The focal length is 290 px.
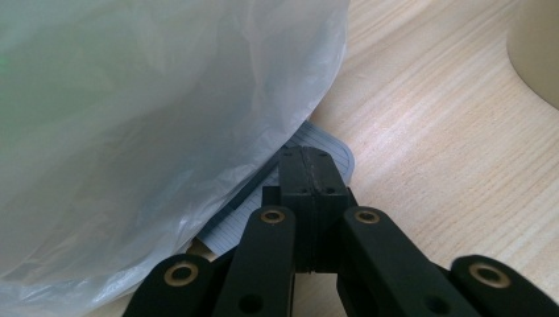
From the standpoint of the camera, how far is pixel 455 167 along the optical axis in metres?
0.120

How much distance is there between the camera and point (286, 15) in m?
0.084

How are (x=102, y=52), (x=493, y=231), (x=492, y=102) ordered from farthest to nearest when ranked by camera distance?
1. (x=492, y=102)
2. (x=493, y=231)
3. (x=102, y=52)

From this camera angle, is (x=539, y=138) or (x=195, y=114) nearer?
(x=195, y=114)

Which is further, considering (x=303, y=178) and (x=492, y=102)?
(x=492, y=102)

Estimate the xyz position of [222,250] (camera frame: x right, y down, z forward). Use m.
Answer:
(-0.020, 0.031, 0.098)

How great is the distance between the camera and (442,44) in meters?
0.165

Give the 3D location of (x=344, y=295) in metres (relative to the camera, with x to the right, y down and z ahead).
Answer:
(0.016, 0.034, 0.072)

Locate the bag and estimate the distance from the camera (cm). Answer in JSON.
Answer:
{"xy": [145, 132], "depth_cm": 6.1}

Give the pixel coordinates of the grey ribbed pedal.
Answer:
(332, 148)

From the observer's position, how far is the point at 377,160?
130 mm

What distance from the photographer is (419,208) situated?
0.373 ft

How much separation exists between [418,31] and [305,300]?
0.168m

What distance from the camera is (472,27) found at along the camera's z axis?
0.168 m

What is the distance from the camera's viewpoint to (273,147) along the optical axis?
100 millimetres

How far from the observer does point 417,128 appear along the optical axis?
0.444 feet

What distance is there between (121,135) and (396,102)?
13.2cm

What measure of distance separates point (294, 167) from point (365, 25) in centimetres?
14.7

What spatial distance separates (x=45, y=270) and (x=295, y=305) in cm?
7.6
